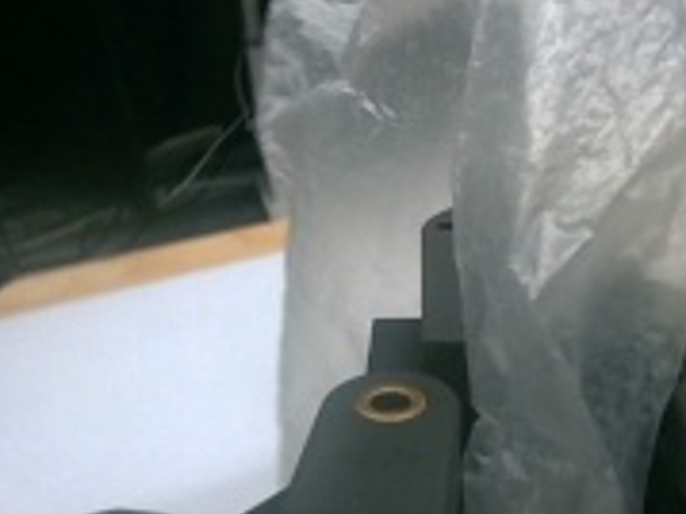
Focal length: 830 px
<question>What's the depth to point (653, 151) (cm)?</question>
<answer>Around 8.2 cm.</answer>
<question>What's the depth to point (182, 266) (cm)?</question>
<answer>Around 52.3 cm.</answer>
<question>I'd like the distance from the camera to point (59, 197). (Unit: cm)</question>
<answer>Around 193.4 cm.</answer>
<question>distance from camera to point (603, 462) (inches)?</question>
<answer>Around 3.2 in.</answer>
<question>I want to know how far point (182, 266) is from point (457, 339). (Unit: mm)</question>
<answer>Around 447 mm.</answer>
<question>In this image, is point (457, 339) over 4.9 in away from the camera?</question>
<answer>No.</answer>
